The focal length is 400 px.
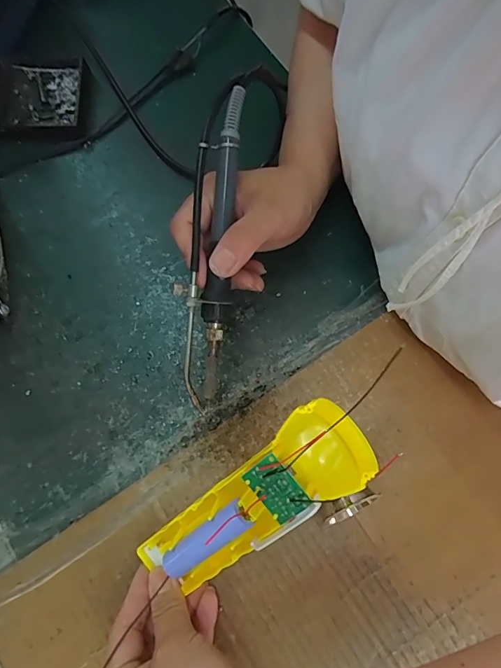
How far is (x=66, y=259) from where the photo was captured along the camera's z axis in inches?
12.83

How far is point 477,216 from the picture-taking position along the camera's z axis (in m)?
0.197

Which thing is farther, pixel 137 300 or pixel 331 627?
pixel 137 300

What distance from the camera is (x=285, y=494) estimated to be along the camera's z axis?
0.215 meters

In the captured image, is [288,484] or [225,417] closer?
[288,484]

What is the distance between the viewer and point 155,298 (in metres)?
0.324

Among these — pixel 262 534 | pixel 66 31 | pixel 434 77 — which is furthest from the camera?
pixel 66 31

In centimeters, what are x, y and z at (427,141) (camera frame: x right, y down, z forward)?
(9.1, -9.8, 20.7)

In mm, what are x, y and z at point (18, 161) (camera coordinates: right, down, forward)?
(-185, -138, 336)

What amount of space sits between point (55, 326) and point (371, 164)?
0.828 ft

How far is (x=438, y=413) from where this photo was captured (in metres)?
0.285

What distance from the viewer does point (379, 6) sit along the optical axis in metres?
0.212

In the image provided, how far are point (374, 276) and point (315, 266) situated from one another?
0.157ft

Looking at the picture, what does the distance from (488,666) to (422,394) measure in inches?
6.41

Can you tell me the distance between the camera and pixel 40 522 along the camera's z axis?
0.910ft

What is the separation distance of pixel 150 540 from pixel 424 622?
18.6 cm

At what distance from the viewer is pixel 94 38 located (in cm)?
36.3

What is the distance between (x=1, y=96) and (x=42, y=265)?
0.426 ft

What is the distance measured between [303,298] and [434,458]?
0.152 meters

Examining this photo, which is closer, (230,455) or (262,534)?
(262,534)

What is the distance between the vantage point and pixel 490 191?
0.625 ft

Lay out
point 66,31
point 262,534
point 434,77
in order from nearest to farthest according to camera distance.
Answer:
point 434,77
point 262,534
point 66,31

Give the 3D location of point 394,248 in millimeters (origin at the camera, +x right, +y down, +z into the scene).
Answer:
(98, -58, 273)
